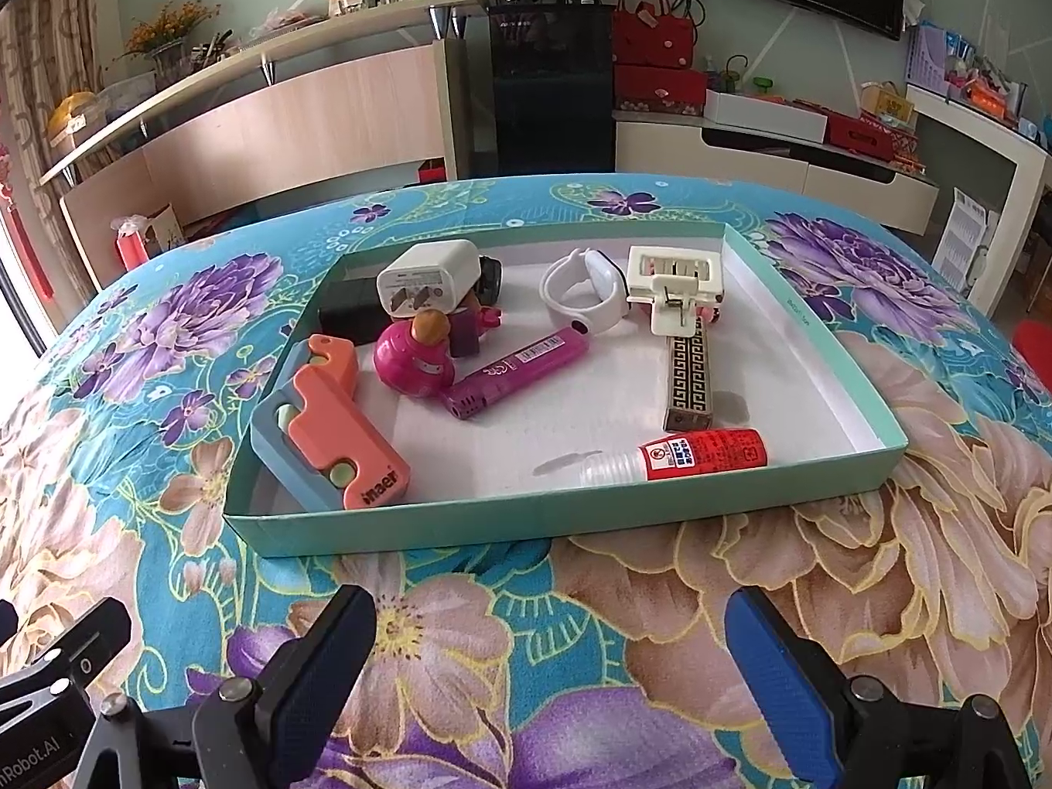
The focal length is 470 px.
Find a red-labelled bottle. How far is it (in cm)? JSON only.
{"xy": [693, 456], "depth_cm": 17.8}
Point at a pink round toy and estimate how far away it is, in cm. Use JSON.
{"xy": [418, 367], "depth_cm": 21.0}
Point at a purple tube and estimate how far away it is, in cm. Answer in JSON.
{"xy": [519, 379], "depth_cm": 22.9}
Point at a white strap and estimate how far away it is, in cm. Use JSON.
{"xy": [585, 290], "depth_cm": 29.7}
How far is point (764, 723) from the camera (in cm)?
12.9
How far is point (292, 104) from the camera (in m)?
1.021
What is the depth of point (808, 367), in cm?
24.0
